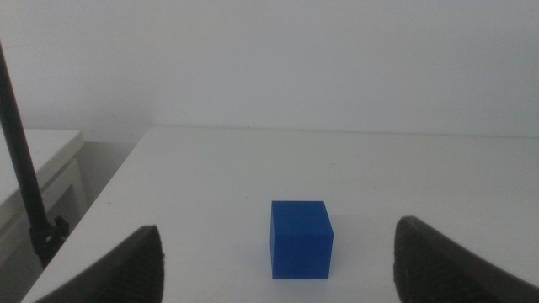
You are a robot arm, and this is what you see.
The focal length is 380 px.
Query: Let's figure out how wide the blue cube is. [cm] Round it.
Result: 5 cm
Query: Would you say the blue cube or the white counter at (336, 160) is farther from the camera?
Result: the white counter
